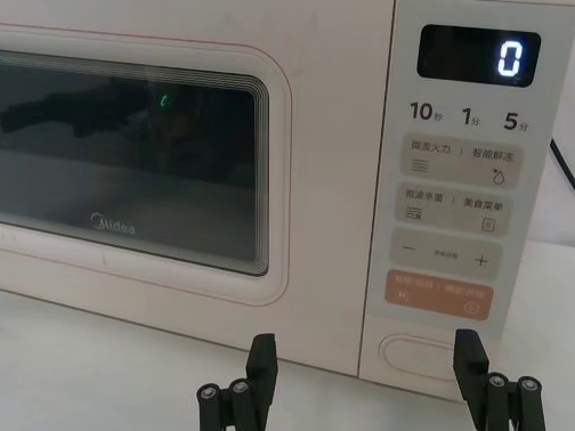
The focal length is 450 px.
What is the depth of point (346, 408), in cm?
28.3
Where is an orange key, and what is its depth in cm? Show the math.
Location: (439, 292)
Endpoints: (385, 285), (490, 304)
Apparent size = sqrt((490 - 385)**2 + (304 - 285)**2) = 107 px
Actual size ~ 5.9 cm
Depth = focal length * actual size / apparent size = 450 * 5.9 / 107 = 24.8 cm
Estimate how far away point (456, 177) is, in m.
0.228
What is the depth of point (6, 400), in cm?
27.2
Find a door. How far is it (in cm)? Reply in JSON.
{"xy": [115, 154], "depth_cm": 28.5}
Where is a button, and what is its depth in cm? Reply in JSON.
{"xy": [420, 354], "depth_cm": 27.2}
